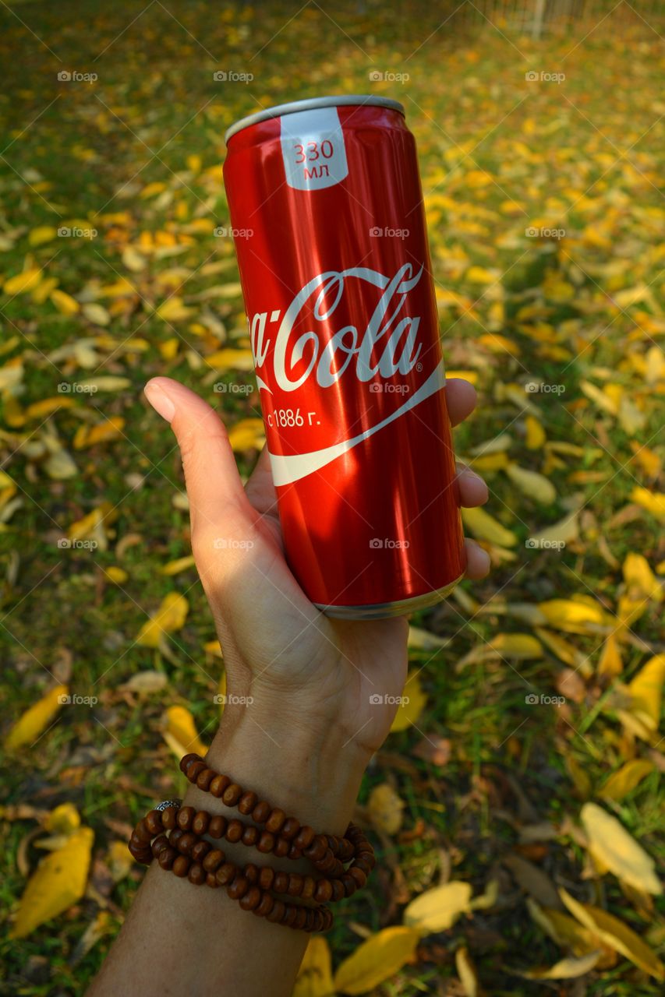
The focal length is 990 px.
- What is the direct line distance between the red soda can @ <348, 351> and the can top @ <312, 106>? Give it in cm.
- Approximately 6.9 cm.
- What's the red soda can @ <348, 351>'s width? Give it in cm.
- Close to 5.3 cm.
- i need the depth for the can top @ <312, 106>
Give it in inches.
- I'd say 11.0 in.
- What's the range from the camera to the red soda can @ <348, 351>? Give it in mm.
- I'd say 284 mm.
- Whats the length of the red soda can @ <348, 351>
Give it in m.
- Probably 0.151 m.
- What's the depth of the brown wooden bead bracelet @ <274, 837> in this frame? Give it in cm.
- Its depth is about 27.8 cm.
